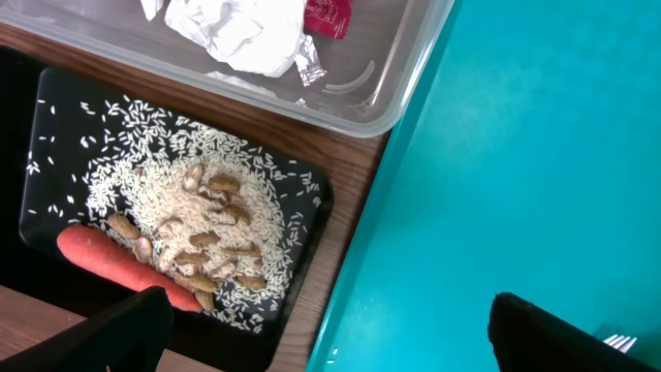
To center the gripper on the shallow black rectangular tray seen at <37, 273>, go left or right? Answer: Hmm, left.
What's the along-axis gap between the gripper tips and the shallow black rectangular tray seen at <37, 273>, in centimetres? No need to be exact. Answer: I'd say 16 cm.
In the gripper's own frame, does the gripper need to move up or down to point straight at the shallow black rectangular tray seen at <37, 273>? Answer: In gripper coordinates, the vertical direction toward the shallow black rectangular tray seen at <37, 273> is down.
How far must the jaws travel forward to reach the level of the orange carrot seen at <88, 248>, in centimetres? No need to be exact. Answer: The orange carrot seen at <88, 248> is 16 cm ahead.
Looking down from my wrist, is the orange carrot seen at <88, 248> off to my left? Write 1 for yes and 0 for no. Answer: 1
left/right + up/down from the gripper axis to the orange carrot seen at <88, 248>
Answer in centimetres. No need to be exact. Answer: To line the gripper up with the orange carrot seen at <88, 248> in its own frame, it should move 20 cm left and 10 cm down.
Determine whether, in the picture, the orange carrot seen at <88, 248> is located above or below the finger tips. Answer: The orange carrot seen at <88, 248> appears above the finger tips in the picture.
